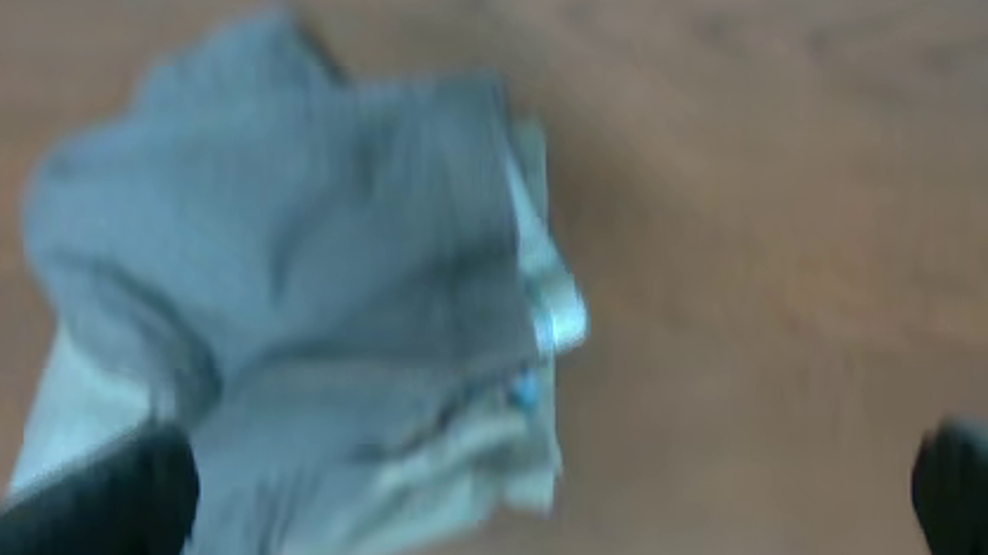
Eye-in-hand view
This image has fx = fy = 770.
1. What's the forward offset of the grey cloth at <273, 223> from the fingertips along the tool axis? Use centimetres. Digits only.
31.1
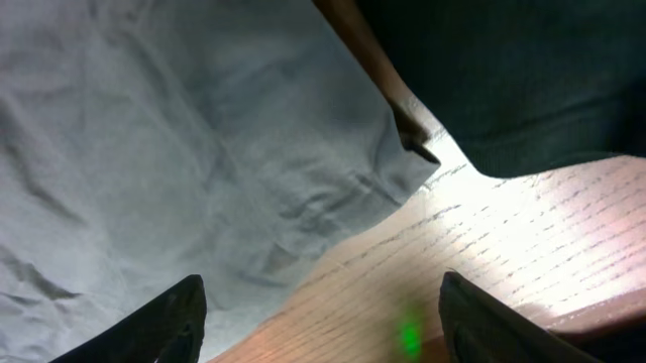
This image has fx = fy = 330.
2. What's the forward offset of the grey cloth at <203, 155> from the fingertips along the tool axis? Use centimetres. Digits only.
6.0
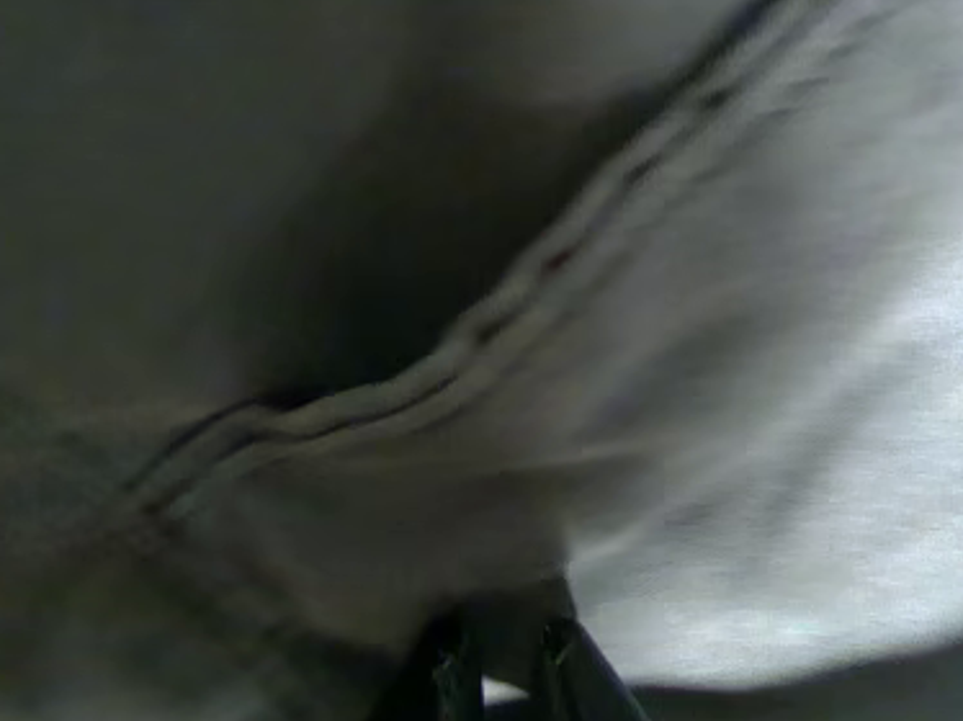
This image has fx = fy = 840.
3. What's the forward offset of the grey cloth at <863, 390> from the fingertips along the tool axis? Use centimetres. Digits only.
1.9
